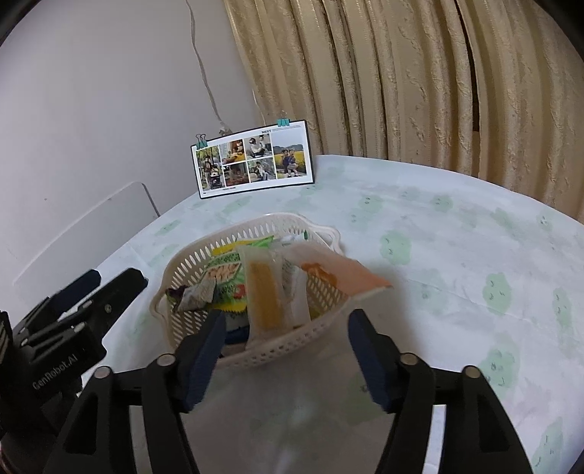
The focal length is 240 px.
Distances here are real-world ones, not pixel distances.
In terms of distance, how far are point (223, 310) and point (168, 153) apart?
0.983 m

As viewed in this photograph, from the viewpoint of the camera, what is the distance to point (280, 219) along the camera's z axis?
0.271 m

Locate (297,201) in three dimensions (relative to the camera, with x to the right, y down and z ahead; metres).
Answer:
(0.011, -0.067, 0.448)

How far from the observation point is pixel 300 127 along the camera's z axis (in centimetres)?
46.7

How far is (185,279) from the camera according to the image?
242mm

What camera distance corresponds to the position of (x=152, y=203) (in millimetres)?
901

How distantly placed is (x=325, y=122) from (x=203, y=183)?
0.647m

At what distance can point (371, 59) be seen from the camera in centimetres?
62.7

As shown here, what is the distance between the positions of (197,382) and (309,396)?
0.136 meters

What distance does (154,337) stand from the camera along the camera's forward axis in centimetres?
24.0

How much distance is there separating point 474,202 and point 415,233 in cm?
17.8

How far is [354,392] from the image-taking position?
15.8 cm

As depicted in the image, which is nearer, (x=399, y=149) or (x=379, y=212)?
(x=379, y=212)

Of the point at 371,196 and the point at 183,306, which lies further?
the point at 371,196

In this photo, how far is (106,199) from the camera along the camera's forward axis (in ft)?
2.398

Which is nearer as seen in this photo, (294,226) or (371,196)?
(294,226)

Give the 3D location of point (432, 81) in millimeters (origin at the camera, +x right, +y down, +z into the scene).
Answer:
(478, -537, 561)

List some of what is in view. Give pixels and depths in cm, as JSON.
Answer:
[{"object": "cream basket", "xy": [190, 256], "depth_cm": 25.2}, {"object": "orange-and-white packet", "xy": [336, 275], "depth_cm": 14.0}, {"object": "yellow filling", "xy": [264, 294], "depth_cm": 16.3}]
